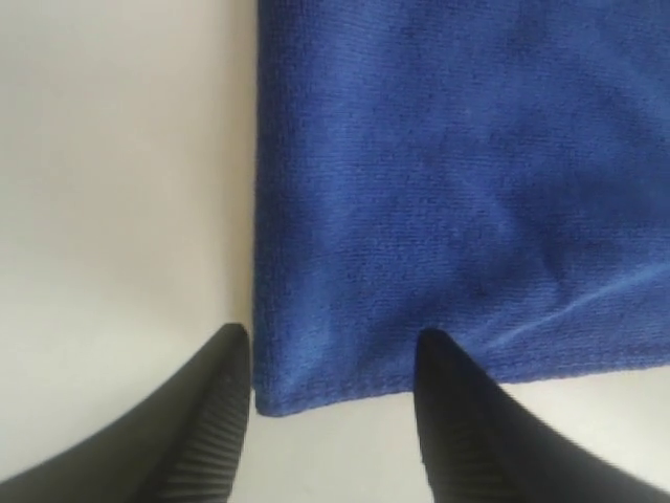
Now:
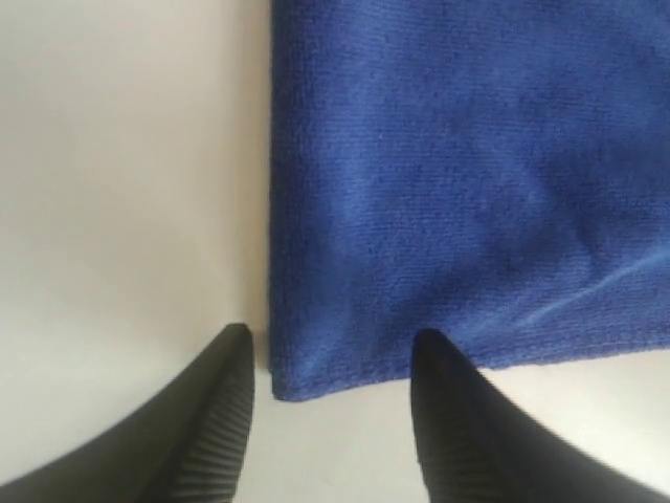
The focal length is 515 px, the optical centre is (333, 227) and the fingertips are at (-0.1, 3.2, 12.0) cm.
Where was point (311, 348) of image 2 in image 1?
[292, 367]
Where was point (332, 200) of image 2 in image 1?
[312, 229]
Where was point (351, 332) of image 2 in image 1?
[330, 352]
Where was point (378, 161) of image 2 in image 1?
[356, 193]
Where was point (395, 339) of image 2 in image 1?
[372, 358]
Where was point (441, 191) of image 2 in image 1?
[416, 220]
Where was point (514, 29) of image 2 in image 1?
[485, 72]
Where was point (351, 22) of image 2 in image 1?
[330, 68]
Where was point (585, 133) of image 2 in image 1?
[553, 168]
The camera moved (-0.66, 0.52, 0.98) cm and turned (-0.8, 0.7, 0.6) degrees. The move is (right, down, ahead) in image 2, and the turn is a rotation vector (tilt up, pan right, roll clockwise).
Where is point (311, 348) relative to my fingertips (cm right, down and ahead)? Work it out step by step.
Match in image 1: (292, 367)
Lens distortion: small
With the camera's turn undone = (292, 367) rotated by (0.8, -0.7, -0.6) degrees = (287, 360)
Parallax in x = 287 - 311 = -24 px
Pixels from centre = 287 - 333 = -46 px
Depth = (focal length * move right - pixels from centre * move ahead) / parallax = (515 * (-0.66) - (-46) * 0.98) / (-24) = (-339.9 - (-45.08)) / (-24) = -294.82 / (-24) = 12.3 cm
Right of the camera = (x - centre x) * depth / focal length = (311 - 333) * 12.3 / 515 = -0.5 cm
Down from the camera = (y - centre y) * depth / focal length = (348 - 227) * 12.3 / 515 = 2.9 cm
From the fingertips = (right, down, depth) - fingertips = (-0.5, 2.9, 12.3) - (-0.1, 3.2, 12.0) = (-0.4, -0.3, 0.3) cm
Between the fingers? yes
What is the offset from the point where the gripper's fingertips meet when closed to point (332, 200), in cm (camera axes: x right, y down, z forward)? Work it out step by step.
Match in image 1: (312, 229)
Lens distortion: small
With the camera's turn undone = (312, 229) rotated by (0.8, -0.7, -0.6) degrees = (306, 222)
Parallax in x = 306 - 332 = -26 px
Pixels from centre = 306 - 333 = -27 px
Depth = (focal length * move right - pixels from centre * move ahead) / parallax = (515 * (-0.66) - (-27) * 0.98) / (-26) = (-339.9 - (-26.46)) / (-26) = -313.44 / (-26) = 12.1 cm
Right of the camera = (x - centre x) * depth / focal length = (332 - 333) * 12.1 / 515 = 0.0 cm
Down from the camera = (y - centre y) * depth / focal length = (200 - 227) * 12.1 / 515 = -0.6 cm
From the fingertips = (right, down, depth) - fingertips = (0.0, -0.6, 12.1) - (-0.1, 3.2, 12.0) = (0.1, -3.8, 0.1) cm
Between the fingers? no
